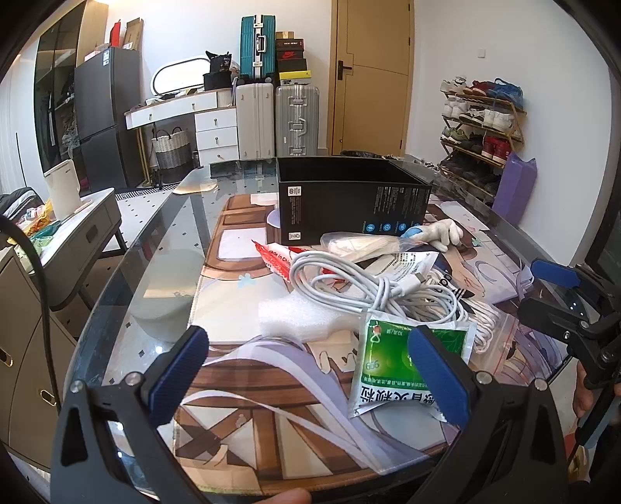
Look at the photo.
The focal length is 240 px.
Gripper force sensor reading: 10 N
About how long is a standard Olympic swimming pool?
An Olympic swimming pool is 50 metres long.
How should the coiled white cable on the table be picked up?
Grasp the whole bundle gently and lift it slowly so it doesn't tangle or snag on other things.
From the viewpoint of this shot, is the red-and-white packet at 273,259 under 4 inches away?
no
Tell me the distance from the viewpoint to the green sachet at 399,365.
4.8 inches
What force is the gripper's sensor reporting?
The gripper's force sensor is reporting 10 N.
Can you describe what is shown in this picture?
A gripper with blue pads reaches over a glass table holding a black box, a bundle of white cable and a green packet, with suitcases, a door and a shoe rack in the background.
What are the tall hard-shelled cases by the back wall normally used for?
Packing belongings for travel
